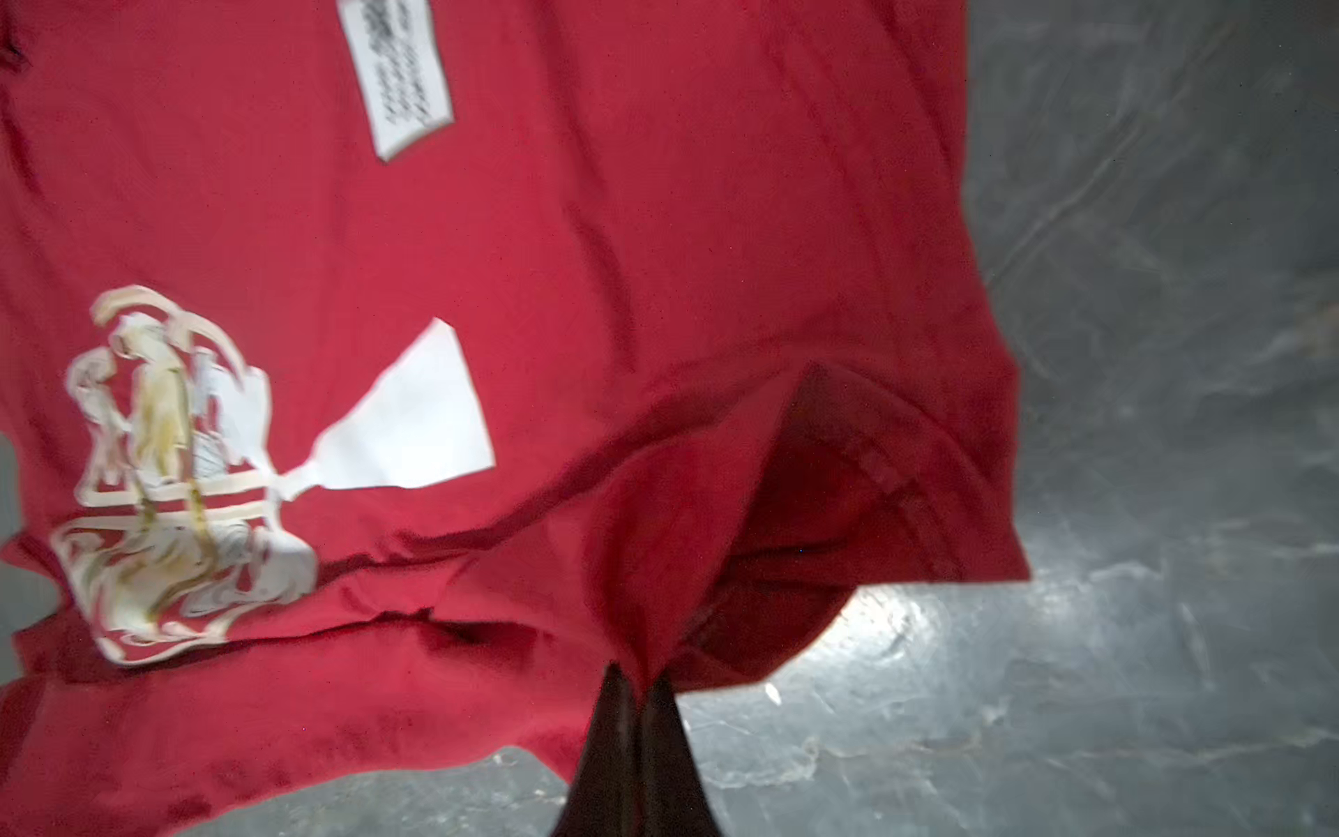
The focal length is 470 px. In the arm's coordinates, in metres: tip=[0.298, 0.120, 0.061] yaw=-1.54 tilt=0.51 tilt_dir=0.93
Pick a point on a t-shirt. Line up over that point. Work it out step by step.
T-shirt: at (513, 405)
Where the gripper would land: (703, 576)
Gap right in the picture ≈ -0.063 m
Gap up in the picture ≈ 0.045 m
Picture right, in the arm's axes = (cos(yaw), sin(yaw)) = (cos(-1.54), sin(-1.54)) = (0.031, -1.000)
Picture up, in the arm's axes = (-sin(yaw), cos(yaw)) = (1.000, 0.031)
Move = gap right * picture right + gap up * picture up = -0.063 * (0.031, -1.000) + 0.045 * (1.000, 0.031) = (0.043, 0.064) m
Goal = tip + move = (0.298, 0.120) + (0.043, 0.064) = (0.341, 0.184) m
Distance to move = sqrt(0.043^2 + 0.064^2) = 0.077 m
Already lined up (within 0.02 m)? 0.077 >= 0.02, so no
